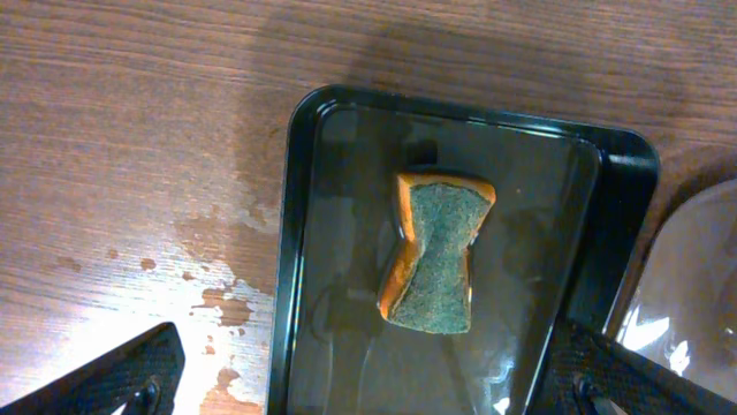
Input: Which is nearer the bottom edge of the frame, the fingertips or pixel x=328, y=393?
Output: pixel x=328, y=393
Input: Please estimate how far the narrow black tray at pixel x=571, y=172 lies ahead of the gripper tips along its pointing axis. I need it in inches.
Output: 5.6 in
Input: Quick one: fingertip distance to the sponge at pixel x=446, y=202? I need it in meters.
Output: 0.124 m
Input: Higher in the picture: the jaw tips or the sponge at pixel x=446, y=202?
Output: the sponge at pixel x=446, y=202
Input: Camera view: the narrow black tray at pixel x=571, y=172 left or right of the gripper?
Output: right
